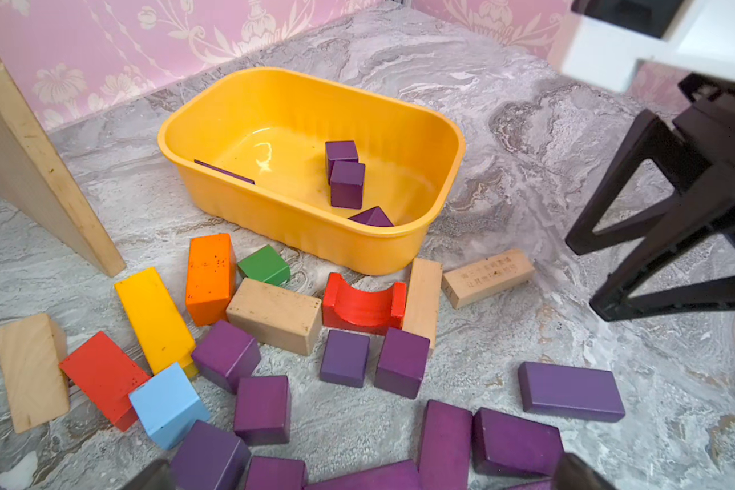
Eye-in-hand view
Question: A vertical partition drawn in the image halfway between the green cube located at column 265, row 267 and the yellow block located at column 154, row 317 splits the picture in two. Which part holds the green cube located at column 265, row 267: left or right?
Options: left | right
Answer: right

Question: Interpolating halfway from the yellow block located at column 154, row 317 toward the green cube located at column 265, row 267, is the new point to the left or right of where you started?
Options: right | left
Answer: right

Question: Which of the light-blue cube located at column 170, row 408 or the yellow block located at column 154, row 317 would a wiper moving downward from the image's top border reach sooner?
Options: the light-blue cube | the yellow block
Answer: the yellow block

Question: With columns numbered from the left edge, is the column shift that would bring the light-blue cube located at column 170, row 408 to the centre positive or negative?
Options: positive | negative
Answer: positive

